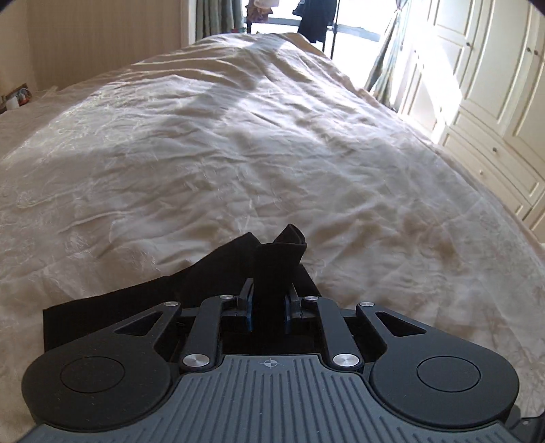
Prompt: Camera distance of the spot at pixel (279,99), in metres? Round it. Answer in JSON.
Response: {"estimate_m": 0.68}

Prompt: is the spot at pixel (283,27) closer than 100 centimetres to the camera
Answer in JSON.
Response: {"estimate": false}

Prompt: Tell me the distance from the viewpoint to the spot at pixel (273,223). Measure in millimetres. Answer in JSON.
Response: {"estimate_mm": 345}

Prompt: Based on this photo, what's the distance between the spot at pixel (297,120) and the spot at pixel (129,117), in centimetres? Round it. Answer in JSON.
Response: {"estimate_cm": 46}

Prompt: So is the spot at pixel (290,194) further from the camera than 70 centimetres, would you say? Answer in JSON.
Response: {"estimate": false}

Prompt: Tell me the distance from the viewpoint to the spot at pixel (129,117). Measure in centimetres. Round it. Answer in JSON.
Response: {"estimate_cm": 57}

